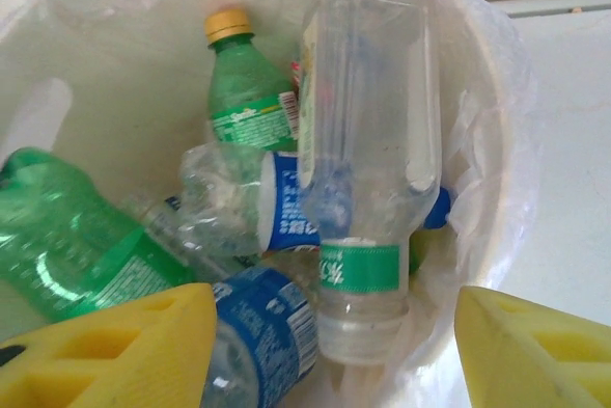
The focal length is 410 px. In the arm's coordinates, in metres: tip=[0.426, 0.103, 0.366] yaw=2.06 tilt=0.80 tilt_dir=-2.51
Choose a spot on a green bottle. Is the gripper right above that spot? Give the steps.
Green bottle: pixel (252, 106)
Where the gripper would land: (361, 300)
Gap right in the image ≈ -0.068 m
Gap up in the image ≈ 0.112 m
Image right, in the arm's axes = (cos(yaw), sin(yaw)) = (cos(2.06), sin(2.06)) = (-0.470, 0.883)
Image up, in the arm's axes = (-sin(yaw), cos(yaw)) = (-0.883, -0.470)
Move = gap right × image right + gap up × image up = -0.068 × (-0.470, 0.883) + 0.112 × (-0.883, -0.470) = (-0.067, -0.113) m
New position = tip + move = (0.426, 0.103) + (-0.067, -0.113) = (0.359, -0.010) m
Length of the move = √((-0.067)² + (-0.113)²) = 0.131 m
Lined up (within 0.02 m)? 0.131 ≥ 0.02, so no
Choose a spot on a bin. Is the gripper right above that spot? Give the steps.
Bin: pixel (111, 26)
Where the gripper would land: (361, 300)
Gap right in the image ≈ -0.148 m
Gap up in the image ≈ 0.154 m
Image right, in the arm's axes = (cos(yaw), sin(yaw)) = (cos(2.06), sin(2.06)) = (-0.470, 0.883)
Image up, in the arm's axes = (-sin(yaw), cos(yaw)) = (-0.883, -0.470)
Move = gap right × image right + gap up × image up = -0.148 × (-0.470, 0.883) + 0.154 × (-0.883, -0.470) = (-0.066, -0.203) m
New position = tip + move = (0.426, 0.103) + (-0.066, -0.203) = (0.360, -0.100) m
Length of the move = √((-0.066)² + (-0.203)²) = 0.213 m
Lined up (within 0.02 m)? 0.213 ≥ 0.02, so no
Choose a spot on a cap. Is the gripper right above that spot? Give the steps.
Cap: pixel (226, 23)
Where the gripper would land: (361, 300)
Gap right in the image ≈ -0.088 m
Gap up in the image ≈ 0.170 m
Image right, in the arm's axes = (cos(yaw), sin(yaw)) = (cos(2.06), sin(2.06)) = (-0.470, 0.883)
Image up, in the arm's axes = (-sin(yaw), cos(yaw)) = (-0.883, -0.470)
Move = gap right × image right + gap up × image up = -0.088 × (-0.470, 0.883) + 0.170 × (-0.883, -0.470) = (-0.109, -0.158) m
New position = tip + move = (0.426, 0.103) + (-0.109, -0.158) = (0.317, -0.055) m
Length of the move = √((-0.109)² + (-0.158)²) = 0.192 m
Lined up (within 0.02 m)? 0.192 ≥ 0.02, so no
